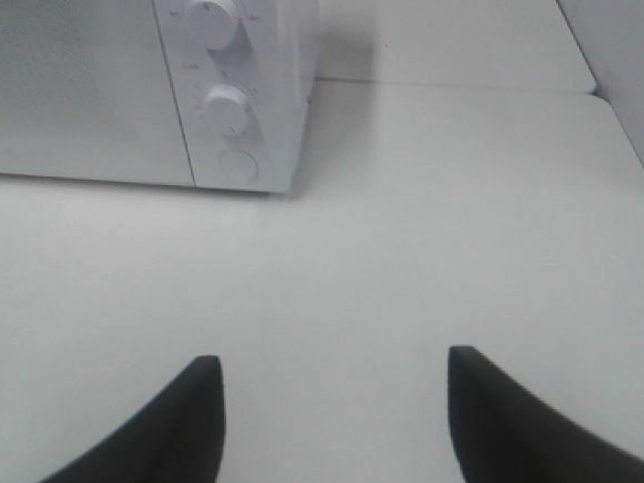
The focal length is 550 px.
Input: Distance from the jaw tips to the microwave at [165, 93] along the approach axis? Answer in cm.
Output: 37.3
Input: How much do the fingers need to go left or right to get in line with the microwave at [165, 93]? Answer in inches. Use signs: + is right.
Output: -5.0
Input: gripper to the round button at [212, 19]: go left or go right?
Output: left
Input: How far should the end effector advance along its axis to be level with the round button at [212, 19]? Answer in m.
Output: 0.327
